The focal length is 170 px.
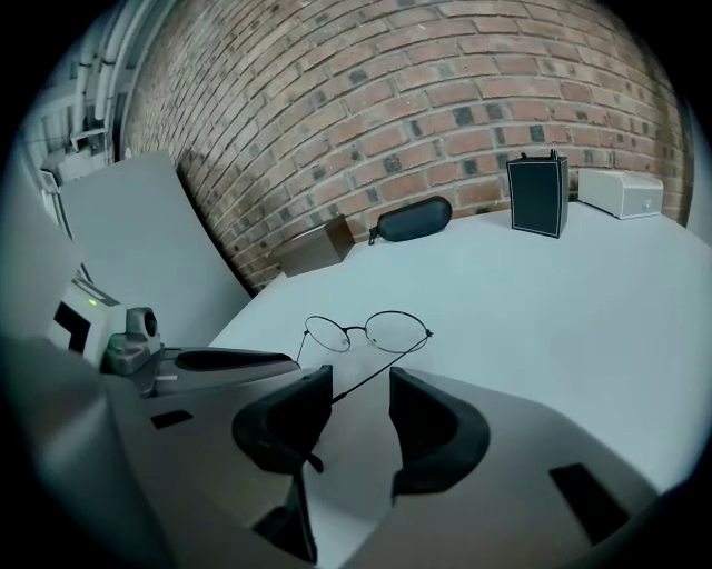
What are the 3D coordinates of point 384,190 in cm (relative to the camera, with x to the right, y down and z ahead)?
(6.2, -23.9, 38.9)

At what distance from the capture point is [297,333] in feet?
0.81

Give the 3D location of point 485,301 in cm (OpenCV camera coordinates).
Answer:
(13.8, 1.8, 15.9)

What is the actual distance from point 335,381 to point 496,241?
0.31 metres

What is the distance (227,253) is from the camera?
2.300 feet

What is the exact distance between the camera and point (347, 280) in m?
0.32

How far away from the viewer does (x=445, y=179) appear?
333mm

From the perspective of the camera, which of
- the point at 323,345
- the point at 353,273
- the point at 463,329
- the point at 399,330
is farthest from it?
the point at 353,273

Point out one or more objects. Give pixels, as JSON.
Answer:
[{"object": "glasses", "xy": [358, 328]}]

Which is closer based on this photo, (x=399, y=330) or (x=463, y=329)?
(x=463, y=329)

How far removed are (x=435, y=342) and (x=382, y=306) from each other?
0.09m

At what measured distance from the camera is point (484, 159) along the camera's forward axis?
10.86 inches

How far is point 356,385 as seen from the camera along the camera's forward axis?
0.15 meters

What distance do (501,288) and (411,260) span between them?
0.508 feet

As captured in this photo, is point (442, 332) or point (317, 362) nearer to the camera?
point (442, 332)

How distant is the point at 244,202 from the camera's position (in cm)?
50.7

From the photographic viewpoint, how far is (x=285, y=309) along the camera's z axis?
32.9cm

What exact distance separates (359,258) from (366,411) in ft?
1.02
